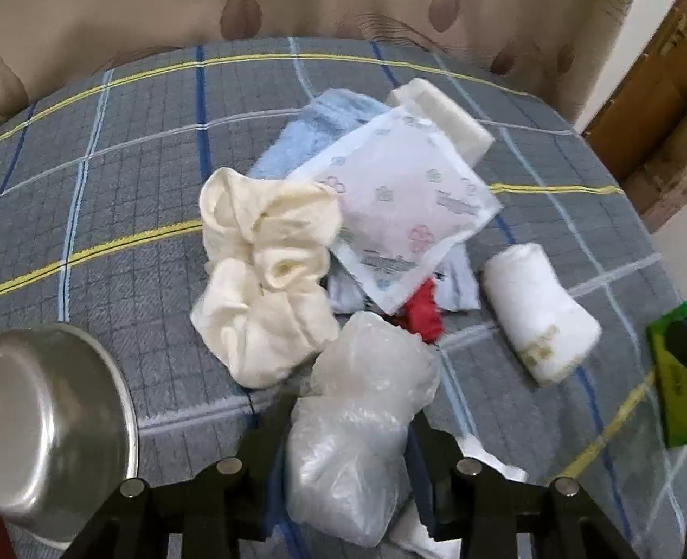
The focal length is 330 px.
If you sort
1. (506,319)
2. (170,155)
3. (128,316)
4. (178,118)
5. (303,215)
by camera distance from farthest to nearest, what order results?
(178,118) > (170,155) > (506,319) > (128,316) > (303,215)

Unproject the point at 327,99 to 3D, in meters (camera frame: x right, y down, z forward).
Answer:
(-0.010, -0.109, 0.181)

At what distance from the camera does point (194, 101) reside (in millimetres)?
247

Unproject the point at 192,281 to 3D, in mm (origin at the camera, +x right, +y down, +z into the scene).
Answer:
(-82, 0, 168)

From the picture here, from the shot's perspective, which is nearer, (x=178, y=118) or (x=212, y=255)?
(x=212, y=255)

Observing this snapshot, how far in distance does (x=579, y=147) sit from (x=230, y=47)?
47.6cm

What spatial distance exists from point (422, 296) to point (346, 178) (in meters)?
0.070

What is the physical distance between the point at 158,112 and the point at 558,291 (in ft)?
1.106

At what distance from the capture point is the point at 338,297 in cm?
16.5

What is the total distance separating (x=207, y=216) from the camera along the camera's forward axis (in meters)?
0.142

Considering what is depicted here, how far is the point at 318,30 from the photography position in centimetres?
32.1

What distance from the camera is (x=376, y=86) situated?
1.015ft

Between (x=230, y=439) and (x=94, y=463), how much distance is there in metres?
0.075

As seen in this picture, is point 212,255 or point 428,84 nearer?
point 212,255

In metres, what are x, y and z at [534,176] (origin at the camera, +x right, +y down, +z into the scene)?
(0.198, -0.113, 0.296)

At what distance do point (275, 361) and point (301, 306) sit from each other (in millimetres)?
26

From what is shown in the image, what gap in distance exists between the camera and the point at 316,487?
0.073m

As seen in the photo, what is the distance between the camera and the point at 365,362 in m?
0.099

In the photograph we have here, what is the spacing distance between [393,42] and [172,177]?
0.355 m

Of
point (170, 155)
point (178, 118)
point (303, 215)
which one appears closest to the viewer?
point (303, 215)

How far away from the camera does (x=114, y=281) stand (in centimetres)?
15.8

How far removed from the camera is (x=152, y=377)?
0.455 ft

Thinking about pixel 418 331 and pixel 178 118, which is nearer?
pixel 418 331
